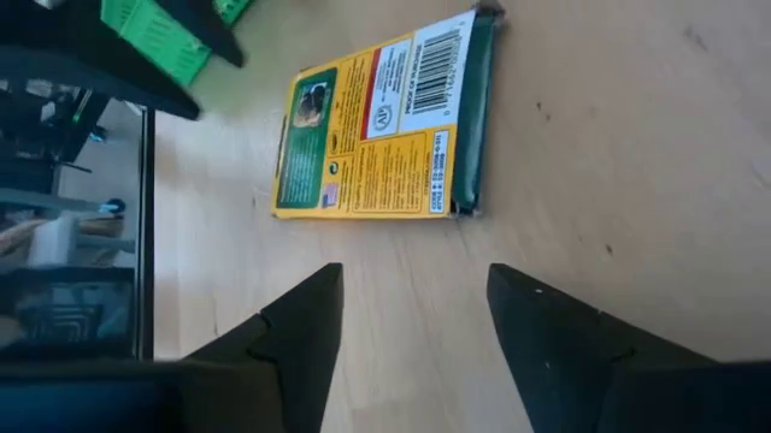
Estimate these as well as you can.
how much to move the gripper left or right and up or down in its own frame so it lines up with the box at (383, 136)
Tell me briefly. Move 0.011 metres to the left and 0.032 metres up.
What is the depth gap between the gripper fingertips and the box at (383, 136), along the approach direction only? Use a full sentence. The forward distance from the fingertips along the gripper's axis to the box at (383, 136) is 0.051 metres.
